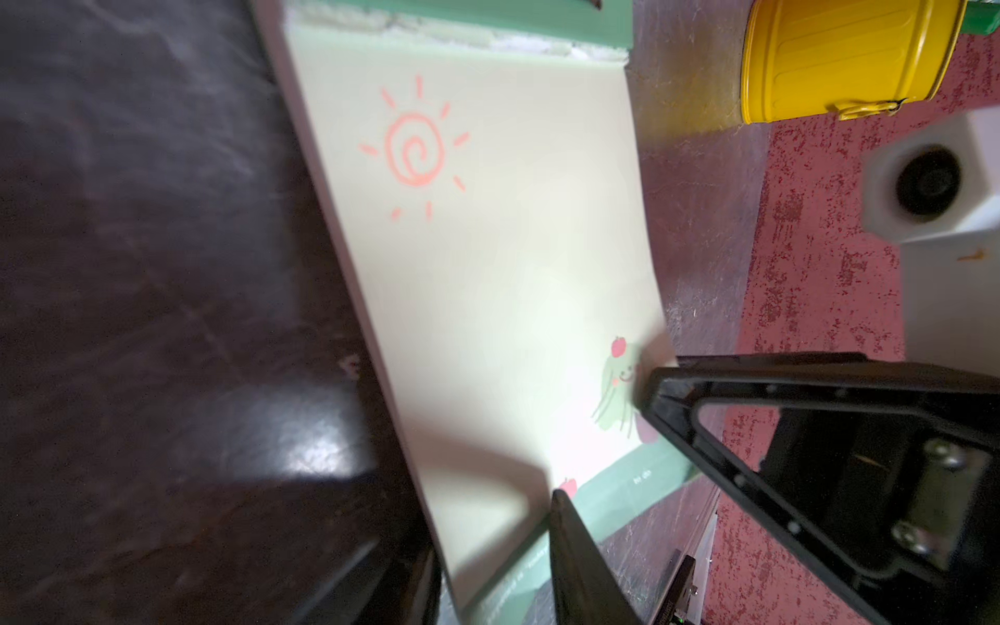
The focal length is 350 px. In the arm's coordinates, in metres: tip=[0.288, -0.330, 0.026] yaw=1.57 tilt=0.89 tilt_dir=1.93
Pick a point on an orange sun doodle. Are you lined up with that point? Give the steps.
Orange sun doodle: at (414, 150)
Going straight down, the gripper lands at: (496, 508)
Gap right in the picture ≈ -0.023 m
Gap up in the picture ≈ 0.081 m
Picture right, in the arm's axes = (cos(yaw), sin(yaw)) = (cos(1.57), sin(1.57)) = (0.001, 1.000)
Picture up, in the arm's axes = (-sin(yaw), cos(yaw)) = (-1.000, 0.001)
Move = gap right * picture right + gap up * picture up = -0.023 * (0.001, 1.000) + 0.081 * (-1.000, 0.001) = (-0.081, -0.023) m
Target = tip + move = (0.288, -0.330) + (-0.081, -0.023) = (0.207, -0.353) m
Length of the move = sqrt((-0.081)^2 + (-0.023)^2) = 0.084 m
Lined up (within 0.02 m)? 0.084 >= 0.02, so no
